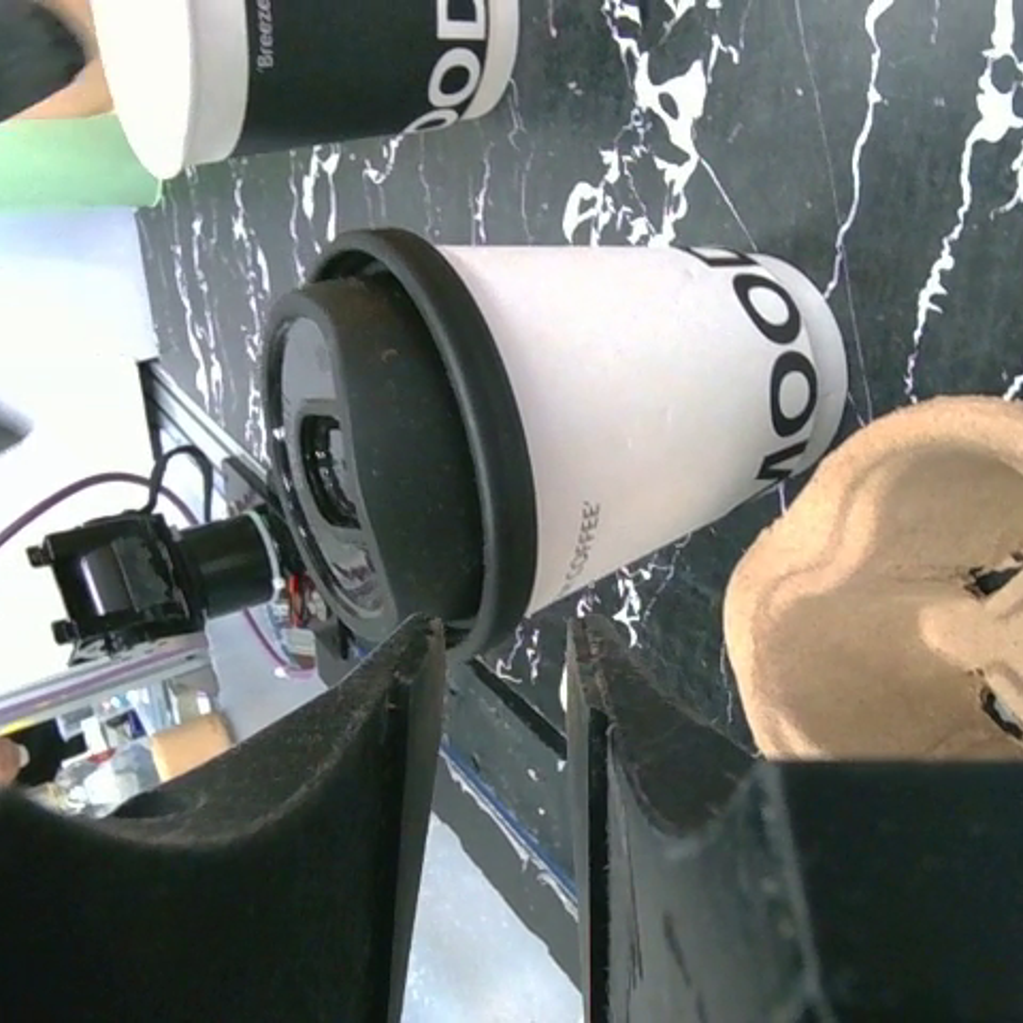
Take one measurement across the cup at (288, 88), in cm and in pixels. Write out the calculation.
Physical size: about 12.2 cm
Edges: (109, 88), (506, 88)
Size in the image = 506 - 109 = 397 px
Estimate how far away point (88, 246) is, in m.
0.75
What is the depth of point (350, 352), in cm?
15.6
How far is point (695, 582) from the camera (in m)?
0.29
